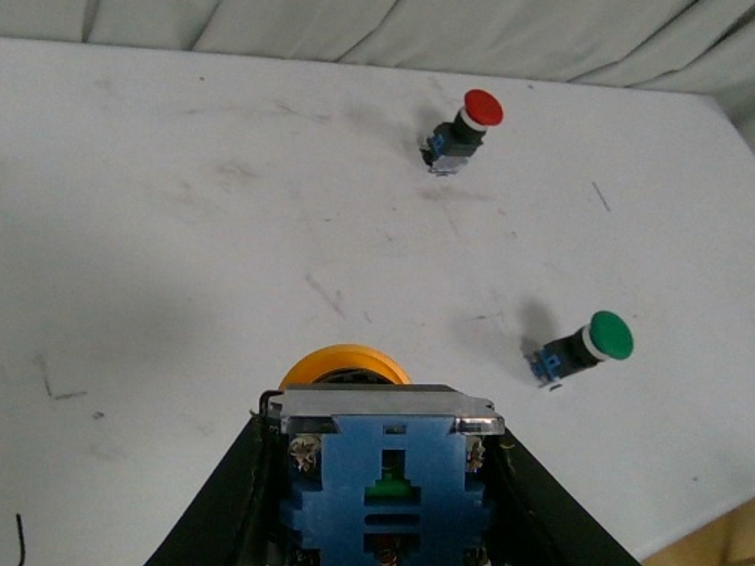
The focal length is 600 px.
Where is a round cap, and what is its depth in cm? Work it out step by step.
Position in the image: (609, 332)
Edge pixels: (593, 316), (629, 353)
Span in the image = sqrt((629 - 593)^2 + (353 - 316)^2) = 52 px
True span: about 3.7 cm
Distance from the camera = focal length * true span / span in the image = 600 * 3.7 / 52 = 42.7 cm
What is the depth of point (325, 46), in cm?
52.3
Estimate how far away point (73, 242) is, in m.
0.375
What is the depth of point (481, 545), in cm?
8.5
